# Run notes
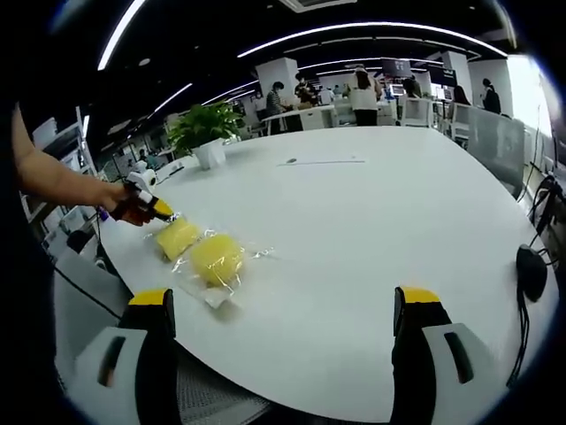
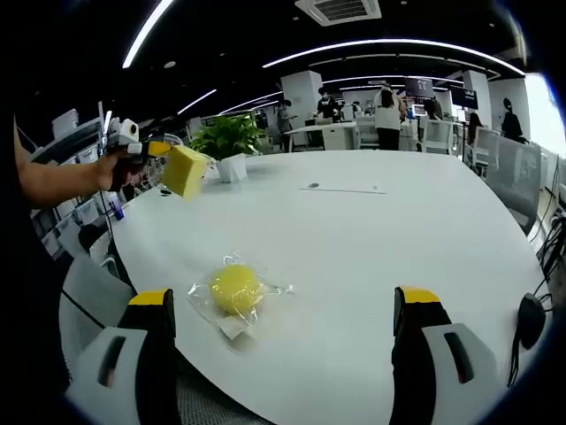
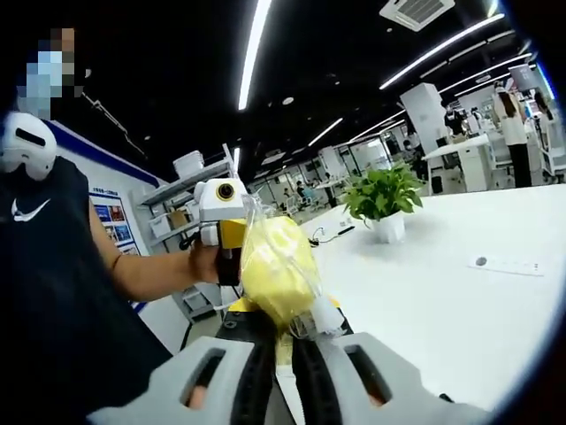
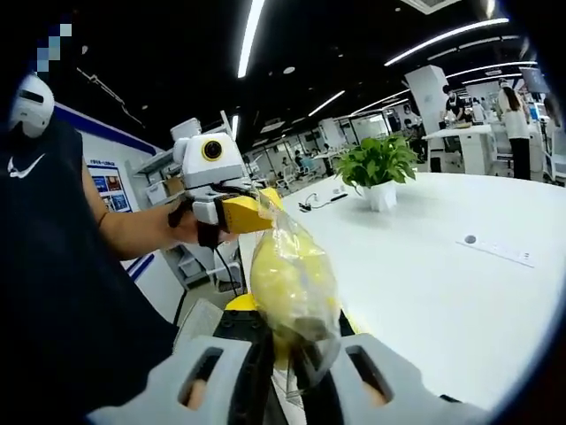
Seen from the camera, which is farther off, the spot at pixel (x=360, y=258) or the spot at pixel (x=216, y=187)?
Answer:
the spot at pixel (x=360, y=258)
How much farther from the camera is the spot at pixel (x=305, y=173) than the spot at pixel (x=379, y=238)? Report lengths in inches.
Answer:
approx. 194.2 inches
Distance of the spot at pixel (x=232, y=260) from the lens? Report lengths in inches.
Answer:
approx. 51.4 inches
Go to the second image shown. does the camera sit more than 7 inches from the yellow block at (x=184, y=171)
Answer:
yes
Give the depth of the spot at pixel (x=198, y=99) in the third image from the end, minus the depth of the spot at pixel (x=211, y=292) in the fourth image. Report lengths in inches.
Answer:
97.7 inches
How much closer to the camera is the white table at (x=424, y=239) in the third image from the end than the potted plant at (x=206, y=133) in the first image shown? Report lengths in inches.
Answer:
18.0 inches
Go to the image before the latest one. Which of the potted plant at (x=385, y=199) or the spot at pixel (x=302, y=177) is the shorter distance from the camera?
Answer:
the potted plant at (x=385, y=199)
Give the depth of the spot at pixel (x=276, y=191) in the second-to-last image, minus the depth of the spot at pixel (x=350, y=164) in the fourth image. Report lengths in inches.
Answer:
194.4 inches
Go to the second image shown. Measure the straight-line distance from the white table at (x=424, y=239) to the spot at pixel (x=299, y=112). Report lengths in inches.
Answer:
approx. 226.9 inches
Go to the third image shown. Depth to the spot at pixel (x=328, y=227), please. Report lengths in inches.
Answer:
approx. 54.5 inches
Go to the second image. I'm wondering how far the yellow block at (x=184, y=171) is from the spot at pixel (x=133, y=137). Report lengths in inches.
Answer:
approx. 7.2 inches
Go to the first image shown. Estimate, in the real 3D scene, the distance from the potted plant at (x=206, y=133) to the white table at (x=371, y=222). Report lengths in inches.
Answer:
approx. 30.4 inches
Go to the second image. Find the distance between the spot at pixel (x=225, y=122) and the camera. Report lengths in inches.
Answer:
approx. 29.7 inches
